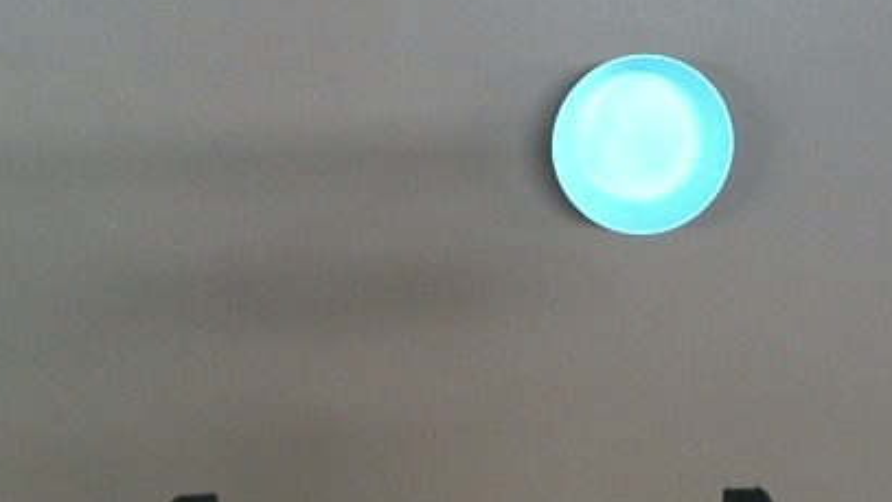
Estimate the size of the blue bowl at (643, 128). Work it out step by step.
True size ≈ 12.2 cm
Edge pixels: (553, 144), (733, 144)
Size in the image = 733 − 553 = 180 px
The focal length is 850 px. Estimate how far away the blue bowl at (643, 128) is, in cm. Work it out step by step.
Distance = focal length × true size ÷ size in the image = 850 × 12.2 ÷ 180 = 57.6 cm
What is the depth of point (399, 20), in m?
0.596
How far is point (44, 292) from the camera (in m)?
0.641
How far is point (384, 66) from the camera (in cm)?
60.2
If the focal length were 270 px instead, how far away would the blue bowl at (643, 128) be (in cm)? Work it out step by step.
Distance = focal length × true size ÷ size in the image = 270 × 12.2 ÷ 180 = 18.3 cm
